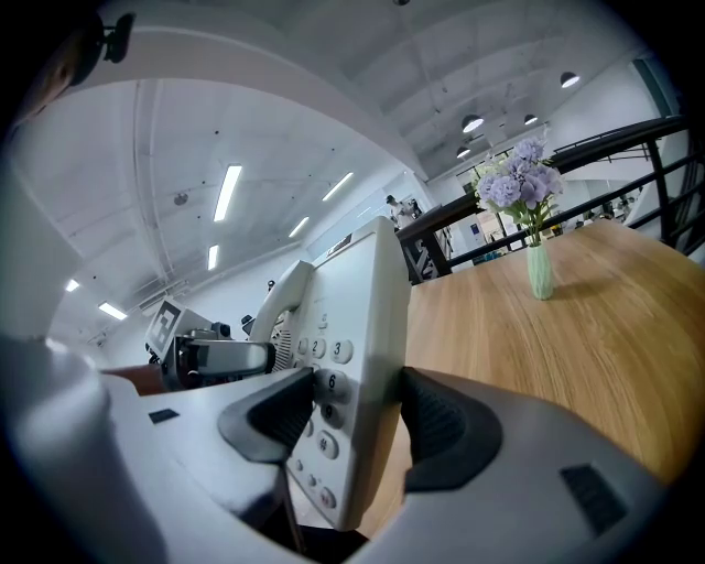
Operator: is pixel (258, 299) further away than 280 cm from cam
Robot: Yes
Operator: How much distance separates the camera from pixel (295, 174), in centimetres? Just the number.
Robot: 355.0
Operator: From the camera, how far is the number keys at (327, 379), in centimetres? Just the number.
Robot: 9.1
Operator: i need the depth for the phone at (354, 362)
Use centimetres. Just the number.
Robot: 8.3
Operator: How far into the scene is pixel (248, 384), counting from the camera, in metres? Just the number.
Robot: 0.060
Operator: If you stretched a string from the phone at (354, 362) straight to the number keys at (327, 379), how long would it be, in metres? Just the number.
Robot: 0.023
